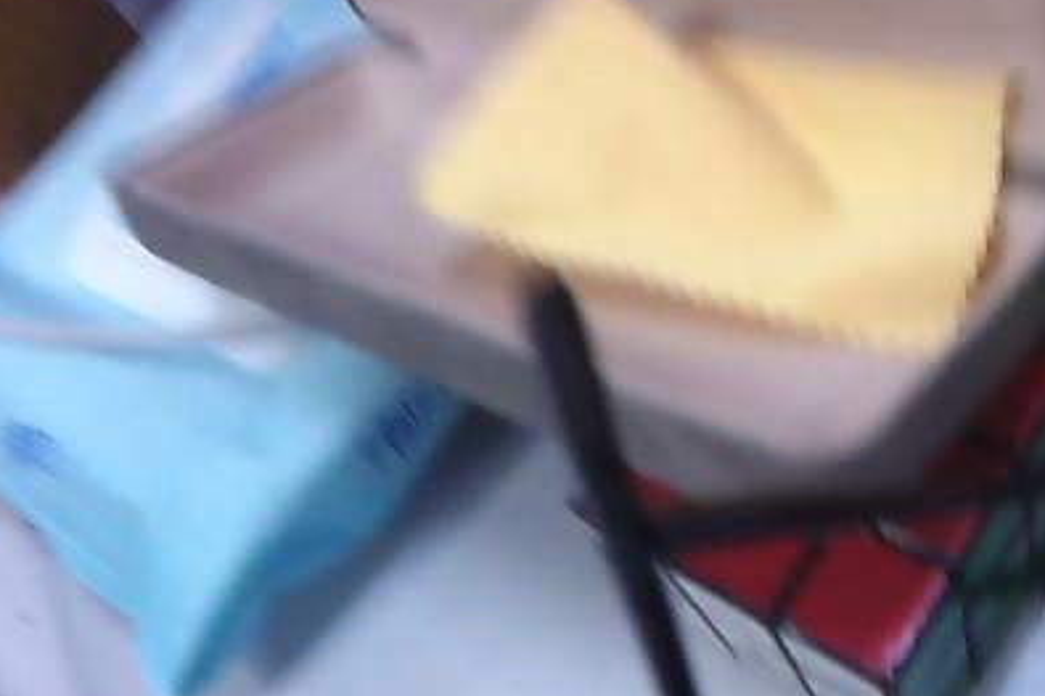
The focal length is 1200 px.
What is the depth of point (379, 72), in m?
0.243
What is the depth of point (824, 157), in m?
0.176
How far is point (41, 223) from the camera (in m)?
0.271
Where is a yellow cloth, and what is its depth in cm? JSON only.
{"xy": [802, 189], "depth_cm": 17.4}
